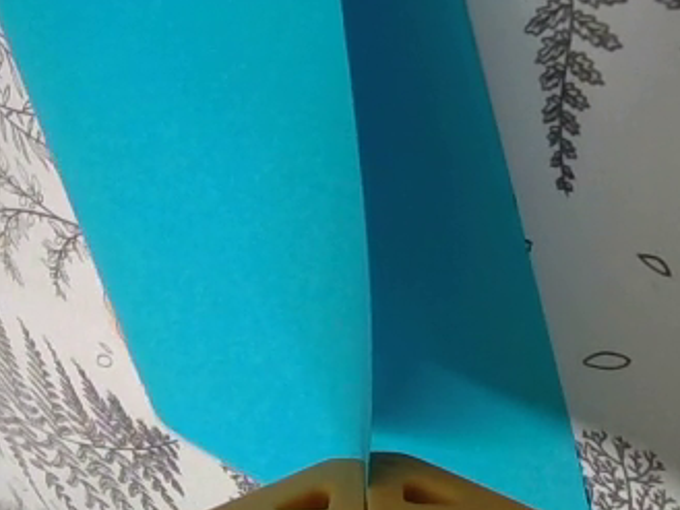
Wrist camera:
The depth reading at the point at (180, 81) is 11.3 cm.
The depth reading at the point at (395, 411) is 10.9 cm.
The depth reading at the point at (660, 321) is 8.1 cm.
